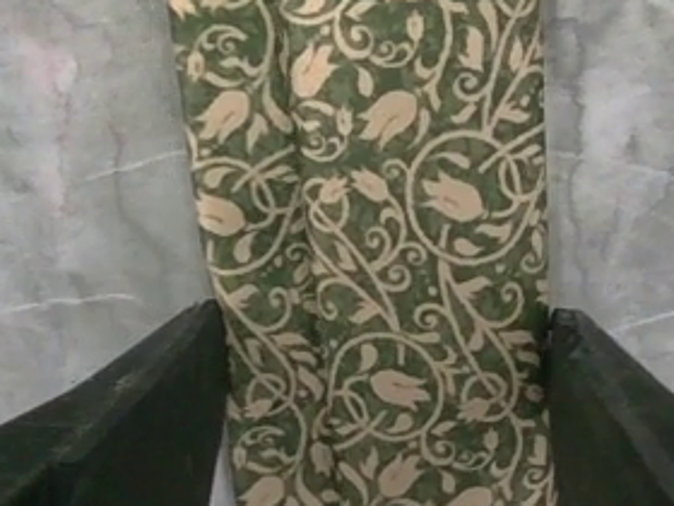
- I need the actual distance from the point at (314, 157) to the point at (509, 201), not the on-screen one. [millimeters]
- 27 mm
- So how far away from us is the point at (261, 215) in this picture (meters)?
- 0.144 m
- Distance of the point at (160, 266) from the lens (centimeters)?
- 15.2 cm
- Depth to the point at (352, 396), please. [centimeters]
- 15.1 cm
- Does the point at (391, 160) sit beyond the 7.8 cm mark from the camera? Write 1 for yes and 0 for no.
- 1
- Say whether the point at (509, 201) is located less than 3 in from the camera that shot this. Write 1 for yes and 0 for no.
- 0
